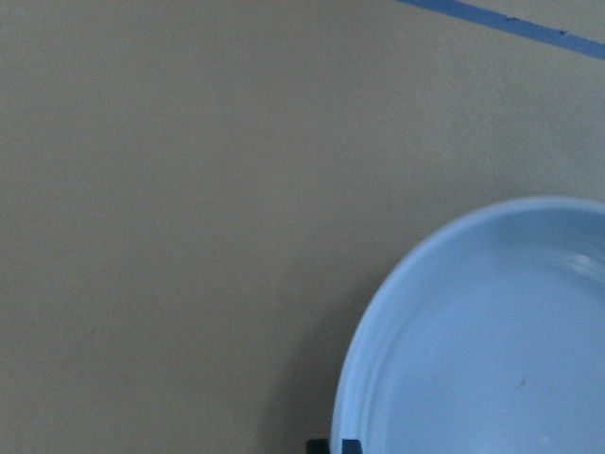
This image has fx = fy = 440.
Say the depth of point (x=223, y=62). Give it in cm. 18.6 cm
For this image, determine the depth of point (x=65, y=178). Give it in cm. 16.5 cm
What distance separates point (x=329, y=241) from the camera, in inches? 7.2 in
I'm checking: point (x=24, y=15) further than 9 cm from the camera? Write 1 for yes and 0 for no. 1
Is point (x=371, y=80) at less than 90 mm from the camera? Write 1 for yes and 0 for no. 0
